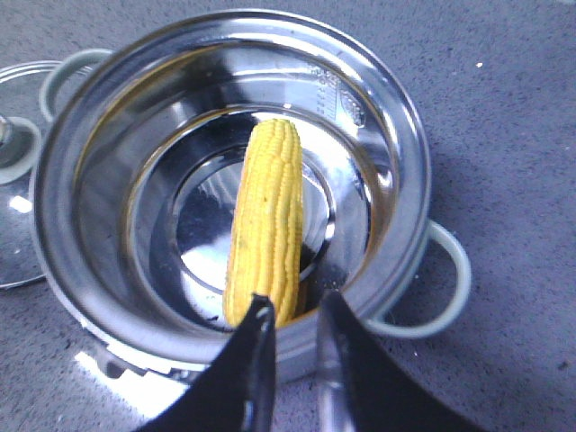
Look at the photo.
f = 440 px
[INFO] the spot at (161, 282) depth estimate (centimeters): 32.7
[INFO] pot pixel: (400, 127)
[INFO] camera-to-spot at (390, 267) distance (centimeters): 23.3
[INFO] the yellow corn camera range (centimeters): 27.7
